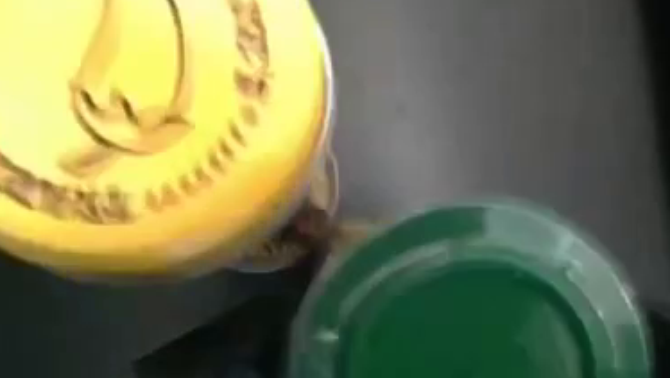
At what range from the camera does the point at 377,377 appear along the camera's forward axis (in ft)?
0.224

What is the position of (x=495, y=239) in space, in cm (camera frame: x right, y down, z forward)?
(2.0, 0.6, 6.9)

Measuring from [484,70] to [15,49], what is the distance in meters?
0.148

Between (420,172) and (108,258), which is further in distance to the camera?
(420,172)

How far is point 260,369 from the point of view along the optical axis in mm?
94

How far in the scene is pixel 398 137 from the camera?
18.5 cm

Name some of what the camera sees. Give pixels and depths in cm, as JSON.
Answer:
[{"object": "green-lid jar", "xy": [468, 366], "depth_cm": 6.8}]

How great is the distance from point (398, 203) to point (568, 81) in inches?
2.74

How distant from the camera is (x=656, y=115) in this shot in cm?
18.1

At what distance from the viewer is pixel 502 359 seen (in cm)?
6.8

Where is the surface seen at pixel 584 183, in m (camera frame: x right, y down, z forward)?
(0.081, -0.002, 0.180)

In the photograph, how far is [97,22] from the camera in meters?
0.067

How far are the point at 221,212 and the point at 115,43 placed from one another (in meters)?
0.021

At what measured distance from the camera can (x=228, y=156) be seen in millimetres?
65

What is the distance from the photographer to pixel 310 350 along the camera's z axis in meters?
0.072

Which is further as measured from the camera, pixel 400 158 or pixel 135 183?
pixel 400 158

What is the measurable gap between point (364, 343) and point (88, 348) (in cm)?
13.2

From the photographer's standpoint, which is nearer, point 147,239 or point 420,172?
point 147,239
